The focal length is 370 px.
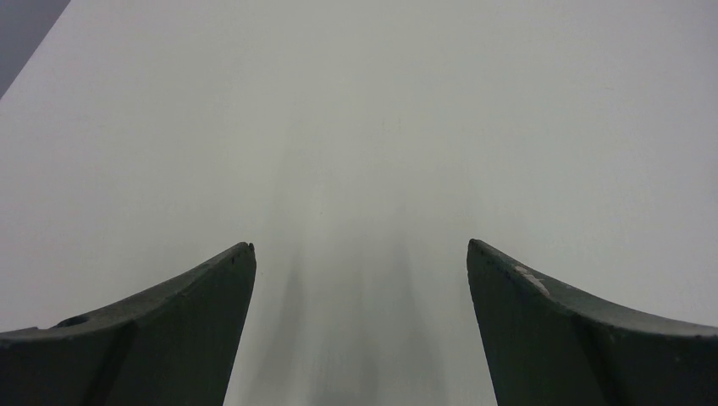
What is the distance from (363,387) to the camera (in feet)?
0.59

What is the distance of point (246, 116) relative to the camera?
0.857 ft

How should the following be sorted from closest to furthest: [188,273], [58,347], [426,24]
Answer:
[58,347] → [188,273] → [426,24]

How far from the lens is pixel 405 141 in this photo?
25.2 cm

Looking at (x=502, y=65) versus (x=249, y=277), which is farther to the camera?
(x=502, y=65)

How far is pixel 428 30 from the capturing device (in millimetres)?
308

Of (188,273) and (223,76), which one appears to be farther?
(223,76)

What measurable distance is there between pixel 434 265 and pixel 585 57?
0.733 feet

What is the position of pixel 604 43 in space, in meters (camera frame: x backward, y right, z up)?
(-0.301, 0.199, 0.133)

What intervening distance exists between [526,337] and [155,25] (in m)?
0.36

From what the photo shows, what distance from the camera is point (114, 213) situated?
0.22 m

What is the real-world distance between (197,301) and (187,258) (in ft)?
0.42

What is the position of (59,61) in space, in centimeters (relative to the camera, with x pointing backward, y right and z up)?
(-28.5, -24.0, 11.3)

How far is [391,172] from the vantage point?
0.24m

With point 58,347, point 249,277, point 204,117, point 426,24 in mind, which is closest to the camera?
point 58,347

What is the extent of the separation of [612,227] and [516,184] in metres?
0.06

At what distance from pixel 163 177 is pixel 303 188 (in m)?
0.09

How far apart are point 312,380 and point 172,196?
0.461ft

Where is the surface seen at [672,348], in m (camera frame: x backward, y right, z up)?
(-0.051, 0.044, -0.021)

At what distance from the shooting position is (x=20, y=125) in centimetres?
25.3

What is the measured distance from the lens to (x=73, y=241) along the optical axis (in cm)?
21.3

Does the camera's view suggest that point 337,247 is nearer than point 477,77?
Yes

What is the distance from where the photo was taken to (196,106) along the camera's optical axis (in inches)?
10.40
